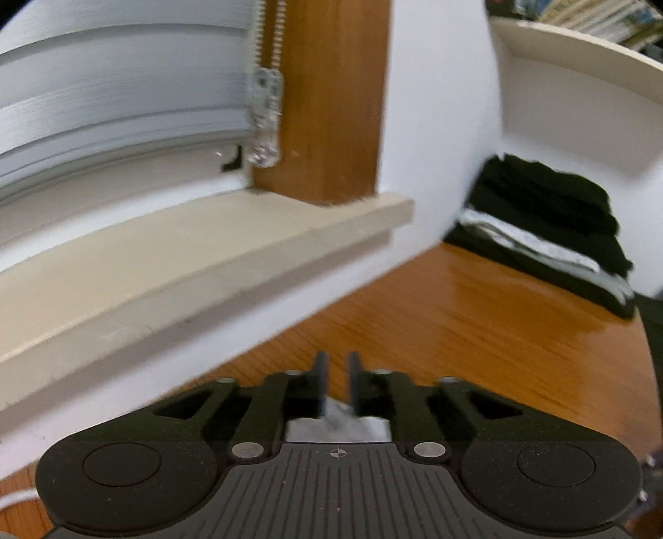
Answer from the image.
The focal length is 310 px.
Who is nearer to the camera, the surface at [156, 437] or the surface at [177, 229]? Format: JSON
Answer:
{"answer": "surface at [156, 437]"}
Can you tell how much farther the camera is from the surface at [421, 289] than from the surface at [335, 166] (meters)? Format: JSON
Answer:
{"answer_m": 0.129}
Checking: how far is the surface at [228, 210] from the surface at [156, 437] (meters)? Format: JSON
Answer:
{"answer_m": 0.213}
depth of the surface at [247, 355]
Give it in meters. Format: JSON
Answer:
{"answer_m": 0.255}
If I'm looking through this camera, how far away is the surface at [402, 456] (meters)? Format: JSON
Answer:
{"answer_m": 0.060}
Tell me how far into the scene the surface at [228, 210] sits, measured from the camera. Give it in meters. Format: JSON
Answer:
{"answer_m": 0.243}
